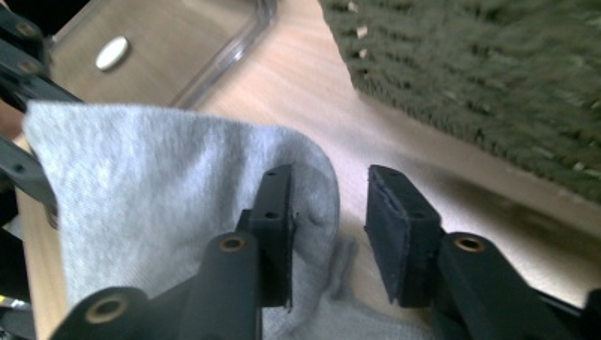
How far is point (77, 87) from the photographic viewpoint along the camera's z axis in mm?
297

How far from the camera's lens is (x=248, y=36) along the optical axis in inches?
8.24

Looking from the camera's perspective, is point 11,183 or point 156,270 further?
point 11,183

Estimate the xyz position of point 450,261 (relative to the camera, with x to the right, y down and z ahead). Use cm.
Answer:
(2.9, 1.8, 6.2)

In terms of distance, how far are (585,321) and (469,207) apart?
57 mm

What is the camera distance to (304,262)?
95mm

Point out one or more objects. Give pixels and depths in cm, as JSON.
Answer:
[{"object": "sock", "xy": [179, 210], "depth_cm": 10.2}]

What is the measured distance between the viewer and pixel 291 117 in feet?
0.538

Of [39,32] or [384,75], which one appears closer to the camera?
[384,75]

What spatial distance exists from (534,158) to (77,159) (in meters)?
0.144

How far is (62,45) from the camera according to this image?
375 mm

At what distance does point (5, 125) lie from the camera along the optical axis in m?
0.164

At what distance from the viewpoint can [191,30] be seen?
0.251 m

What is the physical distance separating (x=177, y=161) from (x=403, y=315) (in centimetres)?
8.7

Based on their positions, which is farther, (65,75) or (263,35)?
(65,75)

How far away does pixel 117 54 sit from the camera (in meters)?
0.279

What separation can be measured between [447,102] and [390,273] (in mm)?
63

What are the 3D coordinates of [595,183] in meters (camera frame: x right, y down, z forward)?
(0.081, 0.004, 0.088)
